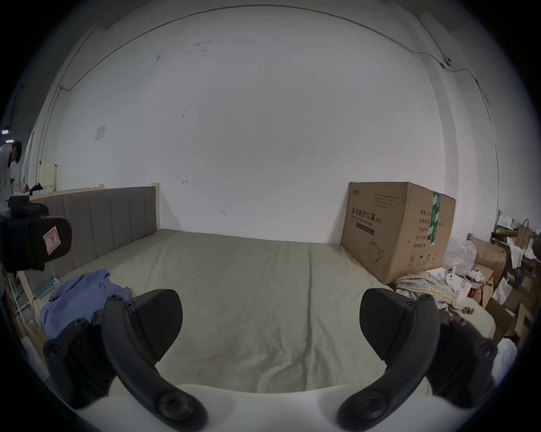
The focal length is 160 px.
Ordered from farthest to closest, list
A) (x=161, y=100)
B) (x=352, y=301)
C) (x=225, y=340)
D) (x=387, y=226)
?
(x=161, y=100), (x=387, y=226), (x=352, y=301), (x=225, y=340)

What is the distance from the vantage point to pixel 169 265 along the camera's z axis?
2.082ft

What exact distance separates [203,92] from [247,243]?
4.078 ft

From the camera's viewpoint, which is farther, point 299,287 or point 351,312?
point 299,287

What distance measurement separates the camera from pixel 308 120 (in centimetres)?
101.9

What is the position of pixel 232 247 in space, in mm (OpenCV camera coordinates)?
(-235, 191, 962)

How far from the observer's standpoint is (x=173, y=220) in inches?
45.33

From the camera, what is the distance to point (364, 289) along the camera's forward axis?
1.874 ft

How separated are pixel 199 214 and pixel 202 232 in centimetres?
14.3

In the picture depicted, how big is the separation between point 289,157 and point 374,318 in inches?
44.08

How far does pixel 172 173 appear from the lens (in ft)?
3.568

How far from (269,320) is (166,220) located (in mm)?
1165

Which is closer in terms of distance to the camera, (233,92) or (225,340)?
(225,340)

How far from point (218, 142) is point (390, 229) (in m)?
1.210

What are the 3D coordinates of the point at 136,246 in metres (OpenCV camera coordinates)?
(-0.814, 0.182, 0.739)

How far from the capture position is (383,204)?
0.710m

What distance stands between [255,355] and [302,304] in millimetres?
256

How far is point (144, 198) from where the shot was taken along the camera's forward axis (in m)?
0.920

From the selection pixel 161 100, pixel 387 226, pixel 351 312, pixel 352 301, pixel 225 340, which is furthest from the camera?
pixel 161 100

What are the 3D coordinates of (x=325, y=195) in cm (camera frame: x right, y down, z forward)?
(40.4, -15.6, 112.7)

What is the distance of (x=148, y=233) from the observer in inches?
38.49

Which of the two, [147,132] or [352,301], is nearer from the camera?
[352,301]

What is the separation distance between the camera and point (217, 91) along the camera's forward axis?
96.6 cm
